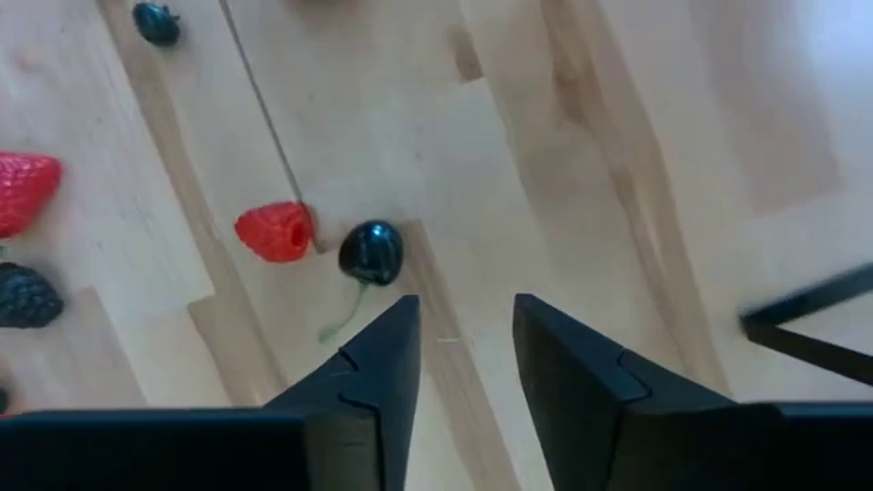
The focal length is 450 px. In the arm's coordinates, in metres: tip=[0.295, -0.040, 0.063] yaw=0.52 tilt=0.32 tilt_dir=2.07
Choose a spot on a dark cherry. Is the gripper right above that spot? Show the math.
Dark cherry: pixel (371, 251)
Where the gripper would land: (458, 284)
Error right in the picture ~ -0.032 m
Error up in the picture ~ 0.014 m
Picture right, in the arm's axes = (cos(yaw), sin(yaw)) = (cos(0.52), sin(0.52)) = (0.868, 0.497)
Picture up, in the arm's axes = (-sin(yaw), cos(yaw)) = (-0.497, 0.868)
Move = error right * picture right + error up * picture up = -0.032 * (0.868, 0.497) + 0.014 * (-0.497, 0.868) = (-0.035, -0.004) m
Goal = tip + move = (0.295, -0.040) + (-0.035, -0.004) = (0.260, -0.044) m
Distance to move = sqrt((-0.035)**2 + (-0.004)**2) = 0.035 m
Lined up (within 0.02 m)? 0.035 >= 0.02, so no
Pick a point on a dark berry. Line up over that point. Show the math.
Dark berry: pixel (32, 304)
Where the gripper would land: (458, 284)
Error right in the picture ~ -0.160 m
Error up in the picture ~ -0.005 m
Picture right, in the arm's axes = (cos(yaw), sin(yaw)) = (cos(0.52), sin(0.52)) = (0.868, 0.497)
Picture up, in the arm's axes = (-sin(yaw), cos(yaw)) = (-0.497, 0.868)
Move = error right * picture right + error up * picture up = -0.160 * (0.868, 0.497) + (-0.005) * (-0.497, 0.868) = (-0.136, -0.084) m
Goal = tip + move = (0.295, -0.040) + (-0.136, -0.084) = (0.159, -0.124) m
Distance to move = sqrt((-0.136)**2 + (-0.084)**2) = 0.160 m
Lined up already (within 0.02 m)? 0.160 >= 0.02, so no
